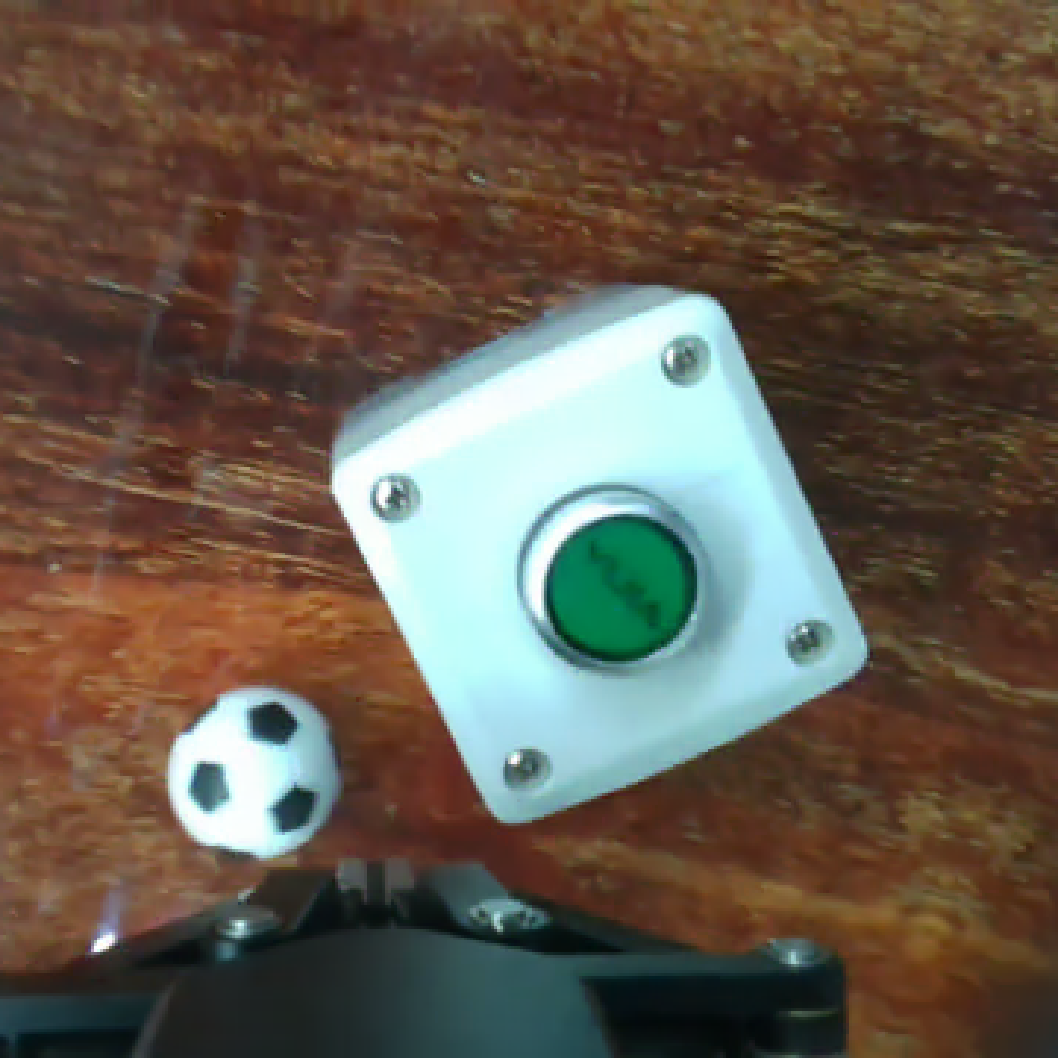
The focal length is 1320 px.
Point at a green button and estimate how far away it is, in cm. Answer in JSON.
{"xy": [621, 574], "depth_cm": 20.7}
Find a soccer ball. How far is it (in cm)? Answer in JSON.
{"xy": [251, 762], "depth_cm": 28.1}
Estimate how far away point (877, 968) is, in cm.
31.5
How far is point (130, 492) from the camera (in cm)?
28.9
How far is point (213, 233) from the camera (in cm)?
27.9
